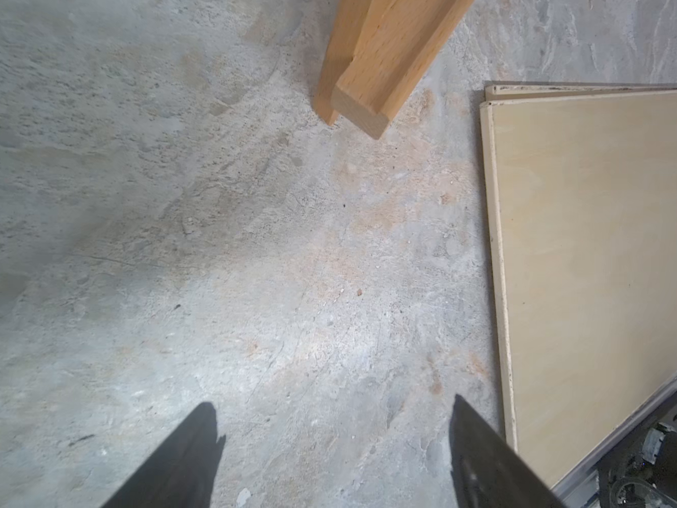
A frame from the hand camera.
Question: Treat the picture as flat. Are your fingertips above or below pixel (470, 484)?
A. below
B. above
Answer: B

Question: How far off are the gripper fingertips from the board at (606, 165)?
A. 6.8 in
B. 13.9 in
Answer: B

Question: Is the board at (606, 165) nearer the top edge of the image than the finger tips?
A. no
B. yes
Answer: B

